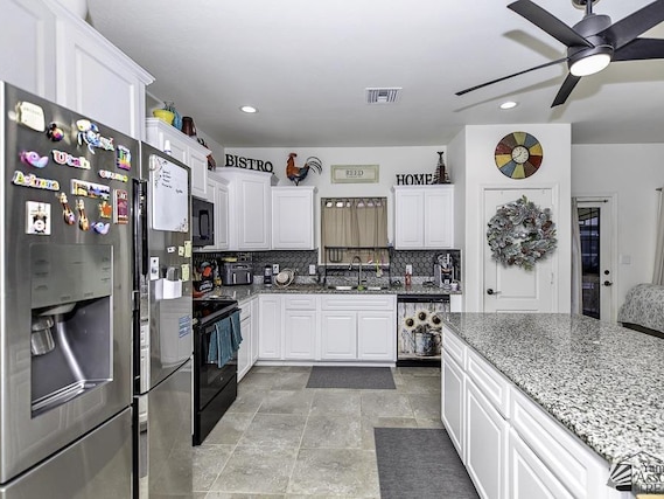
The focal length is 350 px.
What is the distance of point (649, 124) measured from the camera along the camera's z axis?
3.66 metres

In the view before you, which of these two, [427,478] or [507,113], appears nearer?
[427,478]

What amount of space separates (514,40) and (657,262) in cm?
402

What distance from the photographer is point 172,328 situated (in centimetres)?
169

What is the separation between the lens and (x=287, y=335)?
4.15 metres

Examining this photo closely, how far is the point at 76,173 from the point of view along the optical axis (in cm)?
113

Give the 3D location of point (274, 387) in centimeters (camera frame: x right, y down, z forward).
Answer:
(-57, 140, 358)

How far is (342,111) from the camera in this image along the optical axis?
3416mm

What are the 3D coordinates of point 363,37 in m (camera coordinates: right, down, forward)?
(0.20, -1.33, 2.19)

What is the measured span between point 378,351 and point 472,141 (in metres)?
2.59

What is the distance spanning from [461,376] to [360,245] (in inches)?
107

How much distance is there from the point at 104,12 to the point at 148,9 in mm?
260

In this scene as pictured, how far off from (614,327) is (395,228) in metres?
2.62

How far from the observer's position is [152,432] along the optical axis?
155cm

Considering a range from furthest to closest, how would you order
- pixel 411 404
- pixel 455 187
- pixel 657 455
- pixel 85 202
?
pixel 455 187 > pixel 411 404 > pixel 85 202 > pixel 657 455

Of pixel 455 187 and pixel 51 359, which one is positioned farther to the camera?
pixel 455 187

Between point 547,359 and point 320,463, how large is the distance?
1598 millimetres

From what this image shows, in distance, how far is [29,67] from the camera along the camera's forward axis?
4.28 ft

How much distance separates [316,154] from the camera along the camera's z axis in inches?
187

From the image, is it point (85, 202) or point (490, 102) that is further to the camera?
point (490, 102)

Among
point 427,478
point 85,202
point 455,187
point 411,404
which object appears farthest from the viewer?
point 455,187

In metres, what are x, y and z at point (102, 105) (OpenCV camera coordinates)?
(-1.06, -0.67, 1.67)

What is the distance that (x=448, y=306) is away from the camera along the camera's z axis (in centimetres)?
399
